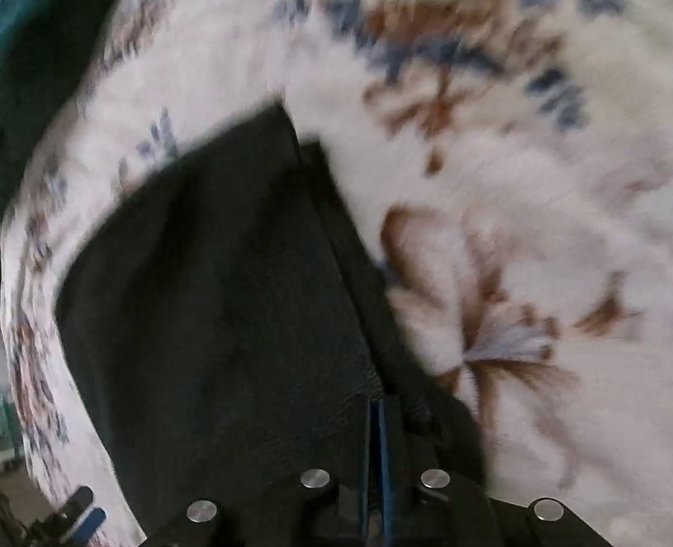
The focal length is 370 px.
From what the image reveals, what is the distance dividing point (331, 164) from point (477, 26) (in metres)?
0.13

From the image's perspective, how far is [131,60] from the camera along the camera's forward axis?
36.9cm

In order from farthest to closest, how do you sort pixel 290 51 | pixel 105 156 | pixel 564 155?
1. pixel 105 156
2. pixel 290 51
3. pixel 564 155

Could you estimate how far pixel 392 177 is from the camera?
198mm

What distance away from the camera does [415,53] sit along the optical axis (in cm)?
19.4

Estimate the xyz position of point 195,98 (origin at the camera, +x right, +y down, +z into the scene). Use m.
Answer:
(-0.137, -0.167, 0.294)

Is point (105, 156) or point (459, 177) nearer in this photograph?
point (459, 177)

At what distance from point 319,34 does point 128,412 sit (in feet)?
0.96

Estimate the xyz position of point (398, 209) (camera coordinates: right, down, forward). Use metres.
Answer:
(0.033, -0.035, 0.193)

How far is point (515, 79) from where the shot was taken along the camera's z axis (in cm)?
16.2

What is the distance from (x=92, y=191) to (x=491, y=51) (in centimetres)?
44.9

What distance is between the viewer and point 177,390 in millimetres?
182

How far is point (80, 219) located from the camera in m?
0.39

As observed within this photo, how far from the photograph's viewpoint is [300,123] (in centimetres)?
23.4

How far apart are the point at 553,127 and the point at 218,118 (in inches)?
9.87

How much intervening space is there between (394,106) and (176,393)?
21.0cm

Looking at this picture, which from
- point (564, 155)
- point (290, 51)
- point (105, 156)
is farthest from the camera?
point (105, 156)

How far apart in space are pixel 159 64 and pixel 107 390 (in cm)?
35.3

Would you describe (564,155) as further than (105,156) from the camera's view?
No

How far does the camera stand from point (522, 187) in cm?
16.1

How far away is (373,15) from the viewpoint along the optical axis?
0.690 ft

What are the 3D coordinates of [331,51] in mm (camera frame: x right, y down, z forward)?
(-8, -162, 226)
